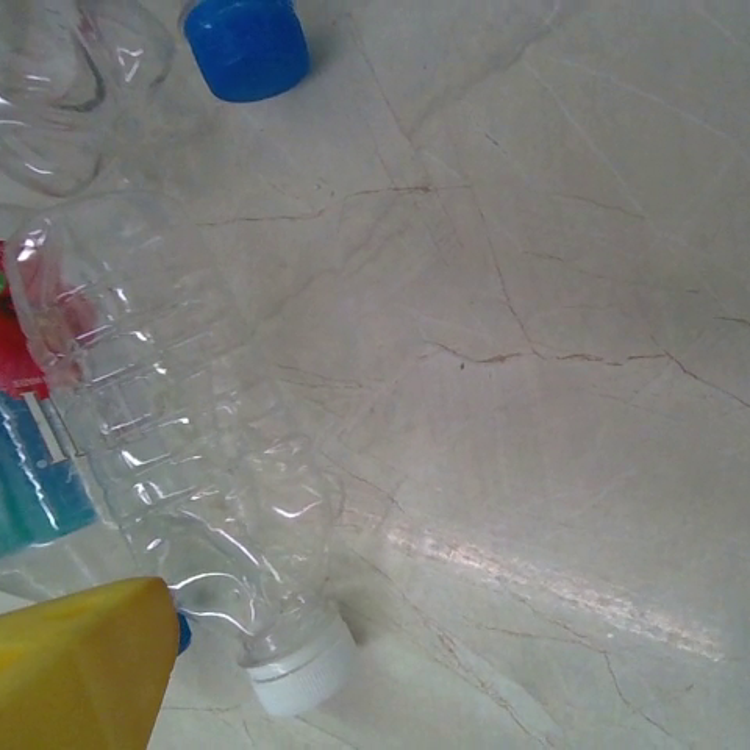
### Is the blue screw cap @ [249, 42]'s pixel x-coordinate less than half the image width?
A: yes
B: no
A

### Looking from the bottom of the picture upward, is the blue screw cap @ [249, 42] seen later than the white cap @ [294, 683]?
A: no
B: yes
B

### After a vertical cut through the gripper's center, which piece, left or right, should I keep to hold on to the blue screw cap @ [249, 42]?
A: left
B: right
A

